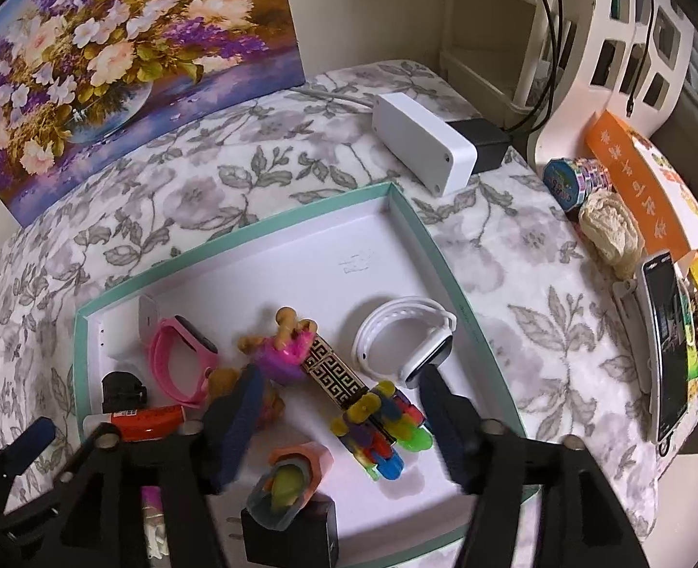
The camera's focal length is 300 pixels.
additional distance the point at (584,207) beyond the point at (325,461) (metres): 0.09
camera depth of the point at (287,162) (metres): 0.26
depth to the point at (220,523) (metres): 0.13
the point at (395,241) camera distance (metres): 0.22
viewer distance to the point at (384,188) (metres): 0.21
